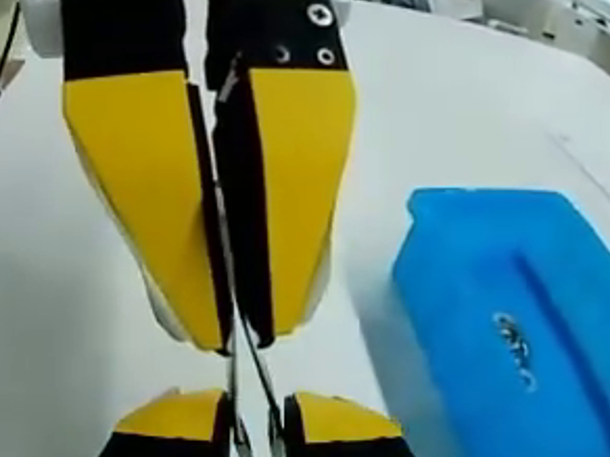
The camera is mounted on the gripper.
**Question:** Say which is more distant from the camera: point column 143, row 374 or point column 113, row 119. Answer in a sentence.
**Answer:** Point column 143, row 374 is further away.

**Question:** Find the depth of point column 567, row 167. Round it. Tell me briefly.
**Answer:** Roughly 40 centimetres from the viewpoint.

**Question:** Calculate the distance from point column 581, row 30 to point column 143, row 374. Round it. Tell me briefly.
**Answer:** Approximately 352 centimetres.

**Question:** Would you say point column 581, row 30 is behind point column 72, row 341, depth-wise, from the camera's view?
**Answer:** Yes.

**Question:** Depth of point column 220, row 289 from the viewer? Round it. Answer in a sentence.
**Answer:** The camera is 7 centimetres from point column 220, row 289.

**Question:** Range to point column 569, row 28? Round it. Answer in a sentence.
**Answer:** It's about 269 centimetres away.

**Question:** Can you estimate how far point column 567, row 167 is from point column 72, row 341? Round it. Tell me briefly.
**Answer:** Roughly 45 centimetres.

